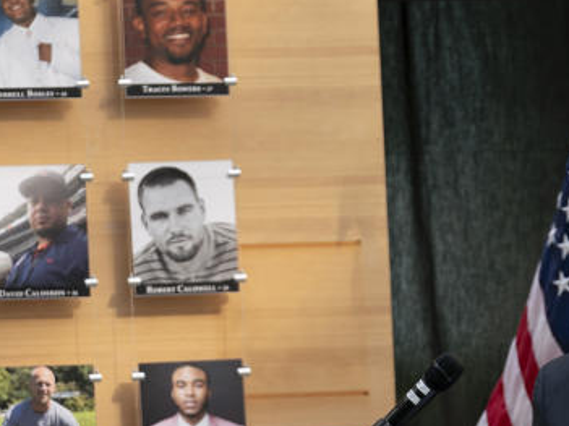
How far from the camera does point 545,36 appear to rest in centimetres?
1329

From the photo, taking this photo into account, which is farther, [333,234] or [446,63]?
[446,63]

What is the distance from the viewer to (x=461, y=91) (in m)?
13.3

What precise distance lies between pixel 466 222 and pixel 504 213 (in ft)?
0.43

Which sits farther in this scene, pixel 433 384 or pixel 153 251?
pixel 153 251

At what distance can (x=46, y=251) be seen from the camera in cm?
1093

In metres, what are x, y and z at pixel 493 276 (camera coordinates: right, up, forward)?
(0.67, -0.20, 13.35)

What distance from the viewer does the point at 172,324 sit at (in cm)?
1106

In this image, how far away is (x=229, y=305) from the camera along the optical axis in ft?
36.5

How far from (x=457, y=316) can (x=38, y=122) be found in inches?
103

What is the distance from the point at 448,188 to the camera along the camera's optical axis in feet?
43.5

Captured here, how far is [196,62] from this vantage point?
11.1 m

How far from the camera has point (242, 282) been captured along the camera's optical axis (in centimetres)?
1108

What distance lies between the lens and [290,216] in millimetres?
11191

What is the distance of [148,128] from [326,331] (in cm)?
72

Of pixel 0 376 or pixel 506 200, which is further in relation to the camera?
pixel 506 200

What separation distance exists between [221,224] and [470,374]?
2.40 metres

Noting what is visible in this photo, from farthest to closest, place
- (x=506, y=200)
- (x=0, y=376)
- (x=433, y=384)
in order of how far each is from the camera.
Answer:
1. (x=506, y=200)
2. (x=0, y=376)
3. (x=433, y=384)

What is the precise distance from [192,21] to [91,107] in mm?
353

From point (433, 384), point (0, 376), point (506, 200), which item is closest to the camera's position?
point (433, 384)

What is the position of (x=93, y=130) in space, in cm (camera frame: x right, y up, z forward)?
(-51, 22, 1108)

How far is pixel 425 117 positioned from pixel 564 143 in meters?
0.45

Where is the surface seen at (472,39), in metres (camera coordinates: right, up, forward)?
(0.60, 0.55, 13.32)
